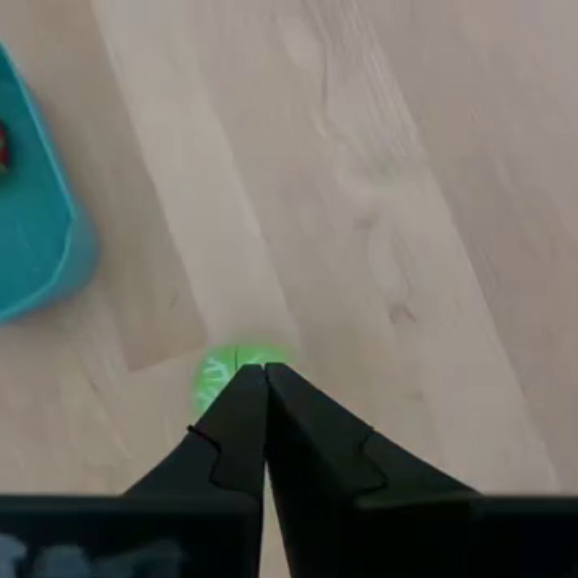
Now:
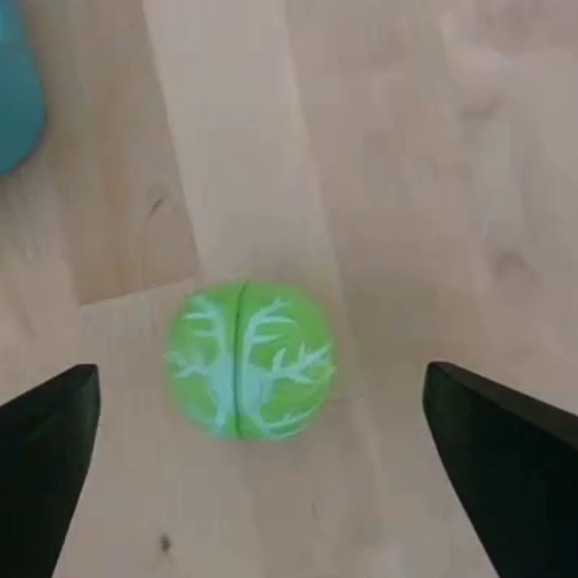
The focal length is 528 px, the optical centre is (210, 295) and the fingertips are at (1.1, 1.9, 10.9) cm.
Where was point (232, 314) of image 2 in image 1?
[233, 365]
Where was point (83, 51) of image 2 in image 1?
[116, 206]
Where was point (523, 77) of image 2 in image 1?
[389, 199]
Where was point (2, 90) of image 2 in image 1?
[78, 248]
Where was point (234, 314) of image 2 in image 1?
[234, 365]
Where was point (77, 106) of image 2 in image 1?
[115, 242]
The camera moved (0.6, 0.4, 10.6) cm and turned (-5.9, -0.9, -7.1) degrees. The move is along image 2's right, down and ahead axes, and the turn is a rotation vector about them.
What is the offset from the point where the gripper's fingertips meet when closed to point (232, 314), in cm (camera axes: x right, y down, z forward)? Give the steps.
In image 1: (233, 365)
Lens distortion: small
Without the rotation = (233, 365) rotated by (5.9, 0.9, 7.1) degrees = (236, 313)
Shift in x = 236 - 232 = 4 px, too small to triangulate
Depth: about 15.3 cm
Right of the camera = (x - centre x) * depth / focal length = (232 - 210) * 15.3 / 528 = 0.6 cm
Down from the camera = (y - centre y) * depth / focal length = (314 - 295) * 15.3 / 528 = 0.6 cm
Offset = (right, down, depth) - fingertips = (0.6, 0.6, 15.3) - (1.1, 1.9, 10.9) = (-0.5, -1.3, 4.4) cm
Between the fingers? no
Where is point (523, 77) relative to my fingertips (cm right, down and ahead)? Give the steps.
In image 1: (389, 199)
Lens distortion: small
Without the rotation = (389, 199) rotated by (5.9, 0.9, 7.1) degrees = (417, 165)
Shift in x = 417 - 523 = -106 px
Pixels from centre = 417 - 210 = 207 px
Depth = (focal length * move right - pixels from centre * move ahead) / shift = (528 * 0.6 - 207 * 10.6) / (-106) = (316.8 - 2194.2) / (-106) = -1877.4 / (-106) = 17.7 cm
Right of the camera: about 10.7 cm
Down from the camera: about -7.4 cm
Offset = (right, down, depth) - fingertips = (10.7, -7.4, 17.7) - (1.1, 1.9, 10.9) = (9.6, -9.3, 6.8) cm
Between the fingers? no
